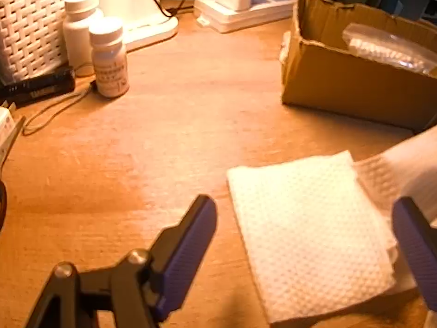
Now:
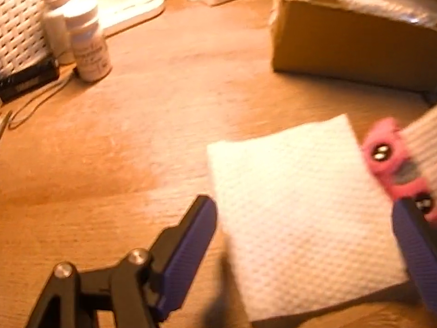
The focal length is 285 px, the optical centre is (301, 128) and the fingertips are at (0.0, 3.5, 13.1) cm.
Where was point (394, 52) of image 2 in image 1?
[392, 94]
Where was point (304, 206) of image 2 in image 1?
[313, 227]
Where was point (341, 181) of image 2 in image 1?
[344, 206]
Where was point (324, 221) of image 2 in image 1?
[330, 239]
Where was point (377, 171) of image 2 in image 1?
[375, 197]
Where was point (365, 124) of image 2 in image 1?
[363, 157]
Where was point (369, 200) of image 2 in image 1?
[367, 220]
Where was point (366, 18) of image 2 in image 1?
[372, 64]
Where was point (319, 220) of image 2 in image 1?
[326, 238]
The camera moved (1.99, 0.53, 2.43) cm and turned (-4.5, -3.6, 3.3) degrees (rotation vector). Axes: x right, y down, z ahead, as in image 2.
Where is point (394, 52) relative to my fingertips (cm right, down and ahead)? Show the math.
Match in image 1: (392, 94)
Lens distortion: too large to triangulate
Depth by eye: about 20.0 cm
Right of the camera: about 7.0 cm
Down from the camera: about -5.7 cm
From the fingertips = (right, down, depth) - fingertips = (7.0, -5.7, 20.0) - (0.0, 3.5, 13.1) = (7.0, -9.2, 6.9) cm
If I closed now, would that point be between the fingertips? no
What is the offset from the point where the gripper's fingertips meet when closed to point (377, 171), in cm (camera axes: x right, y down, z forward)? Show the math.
Match in image 1: (375, 197)
Lens distortion: too large to triangulate
Depth by eye: about 14.9 cm
Right of the camera = (x - centre x) * depth / focal length = (377 - 301) * 14.9 / 285 = 4.0 cm
Down from the camera = (y - centre y) * depth / focal length = (171 - 128) * 14.9 / 285 = 2.2 cm
From the fingertips = (right, down, depth) - fingertips = (4.0, 2.2, 14.9) - (0.0, 3.5, 13.1) = (4.0, -1.3, 1.8) cm
If I closed now, would that point be between the fingertips? no
